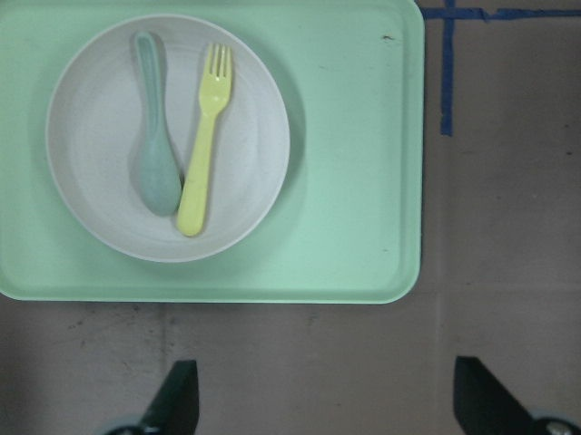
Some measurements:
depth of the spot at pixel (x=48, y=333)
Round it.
38 cm

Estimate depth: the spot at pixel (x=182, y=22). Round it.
35 cm

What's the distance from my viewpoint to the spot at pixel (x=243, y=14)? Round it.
37 cm

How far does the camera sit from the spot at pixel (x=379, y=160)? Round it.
37 cm

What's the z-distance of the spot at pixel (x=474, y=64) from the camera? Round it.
37 cm

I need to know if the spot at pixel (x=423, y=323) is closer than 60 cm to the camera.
yes

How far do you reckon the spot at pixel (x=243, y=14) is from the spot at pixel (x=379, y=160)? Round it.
17 cm

